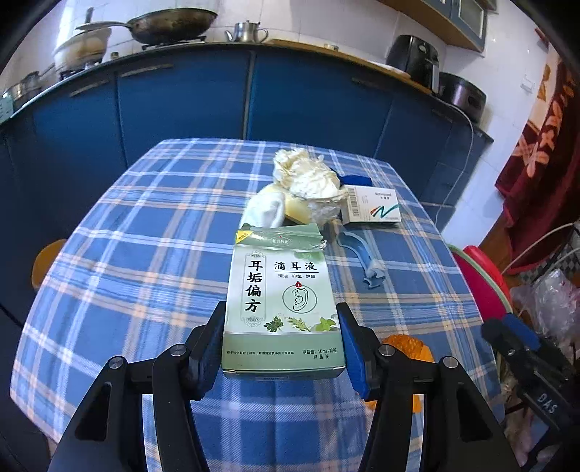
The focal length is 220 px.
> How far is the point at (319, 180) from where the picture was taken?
21 cm
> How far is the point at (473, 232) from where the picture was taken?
98 cm
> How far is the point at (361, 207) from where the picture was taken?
27 cm
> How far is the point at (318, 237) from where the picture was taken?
14 cm
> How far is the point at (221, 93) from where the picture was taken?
48 cm
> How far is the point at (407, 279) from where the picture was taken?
23 cm
